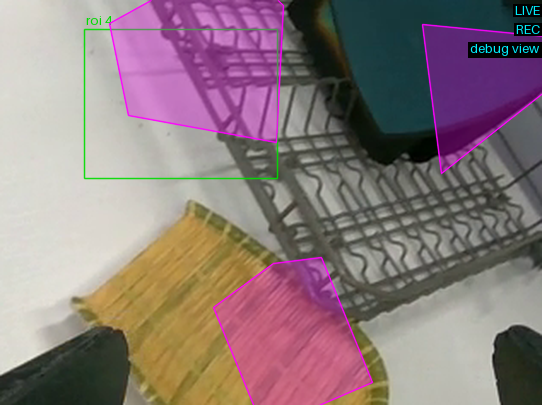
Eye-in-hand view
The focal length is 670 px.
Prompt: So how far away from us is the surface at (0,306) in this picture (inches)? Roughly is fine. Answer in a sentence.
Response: The range from the camera to the surface at (0,306) is 16 inches.

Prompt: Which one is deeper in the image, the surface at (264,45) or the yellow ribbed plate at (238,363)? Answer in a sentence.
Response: As for the yellow ribbed plate at (238,363) and the surface at (264,45), the farther away is the surface at (264,45).

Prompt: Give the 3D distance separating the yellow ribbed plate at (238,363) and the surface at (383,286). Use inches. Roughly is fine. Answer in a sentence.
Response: From the yellow ribbed plate at (238,363) to the surface at (383,286) it is 7 inches.

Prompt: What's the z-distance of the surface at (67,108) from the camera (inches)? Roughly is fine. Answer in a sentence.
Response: Along the camera's viewing axis, the surface at (67,108) is 20 inches out.

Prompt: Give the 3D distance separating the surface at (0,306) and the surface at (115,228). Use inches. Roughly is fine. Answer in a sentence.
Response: The surface at (115,228) lies at a distance from the surface at (0,306) of about 4 inches.

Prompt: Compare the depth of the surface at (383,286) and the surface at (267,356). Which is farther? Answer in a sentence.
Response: Of the surface at (383,286) and the surface at (267,356), the one farther from the camera is the surface at (383,286).

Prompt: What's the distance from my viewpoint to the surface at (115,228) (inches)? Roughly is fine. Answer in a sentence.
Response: The surface at (115,228) is at a depth of 19 inches.

